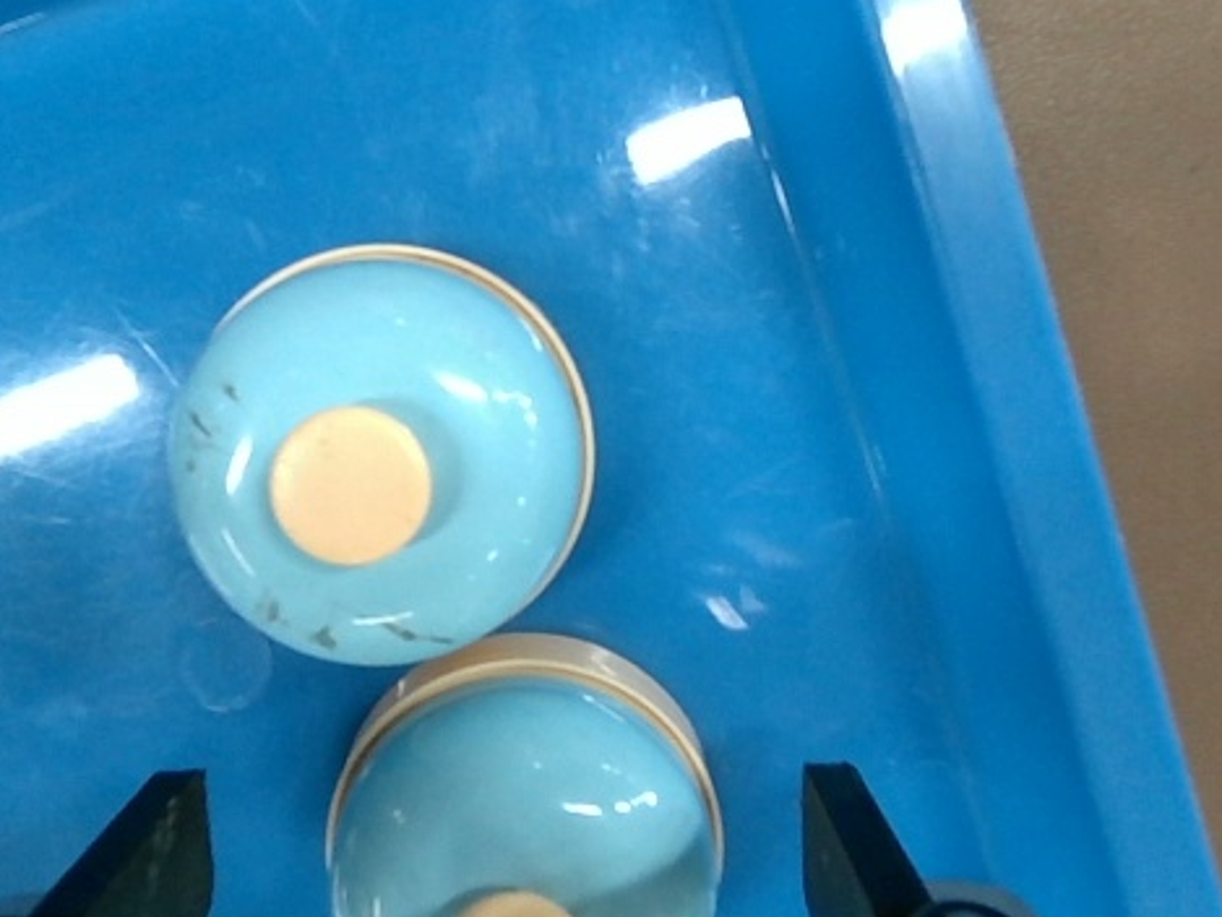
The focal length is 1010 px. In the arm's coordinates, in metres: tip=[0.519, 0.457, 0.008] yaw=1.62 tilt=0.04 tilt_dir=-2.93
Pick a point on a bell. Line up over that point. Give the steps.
Bell: at (527, 845)
Going straight down, the gripper lands at: (505, 785)
Gap right in the picture ≈ 0.004 m
Gap up in the picture ≈ 0.004 m
Picture right, in the arm's axes = (cos(yaw), sin(yaw)) = (cos(1.62), sin(1.62)) = (-0.049, 0.999)
Picture up, in the arm's axes = (-sin(yaw), cos(yaw)) = (-0.999, -0.049)
Move = gap right × picture right + gap up × picture up = 0.004 × (-0.049, 0.999) + 0.004 × (-0.999, -0.049) = (-0.004, 0.004) m
New position = tip + move = (0.519, 0.457) + (-0.004, 0.004) = (0.515, 0.461) m
Length of the move = √((-0.004)² + 0.004²) = 0.006 m
Lined up before the move (within 0.02 m)? 0.006 < 0.02, so yes
